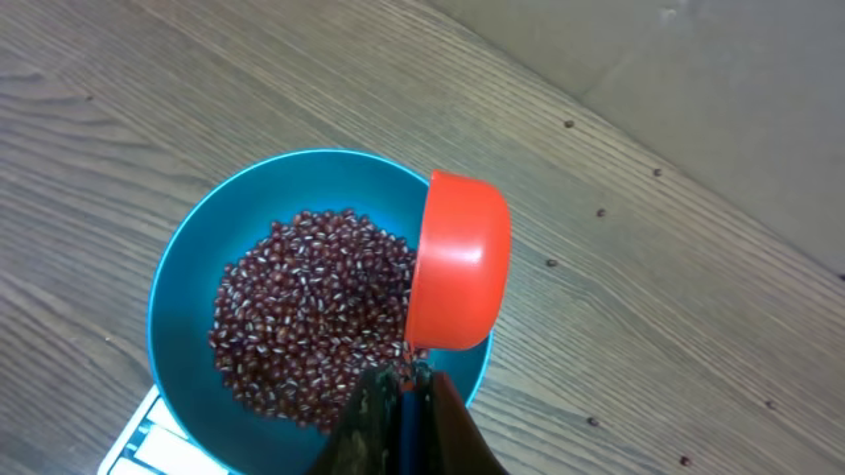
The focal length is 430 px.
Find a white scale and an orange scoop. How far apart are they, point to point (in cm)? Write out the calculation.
White scale: pixel (153, 450), depth ~ 25.0 cm
Orange scoop: pixel (465, 235), depth ~ 12.9 cm
Gap in the image plane ~ 21.2 cm
Depth gap = 25.0 - 12.9 = 12.1 cm
Total distance = sqrt(gap in the image plane**2 + depth gap**2) = sqrt(21.2**2 + 12.1**2) = 24.4 cm
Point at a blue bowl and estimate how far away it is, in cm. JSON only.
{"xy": [321, 180], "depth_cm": 25.2}
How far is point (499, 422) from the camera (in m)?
0.313
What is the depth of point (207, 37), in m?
0.344
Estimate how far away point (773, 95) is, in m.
0.314
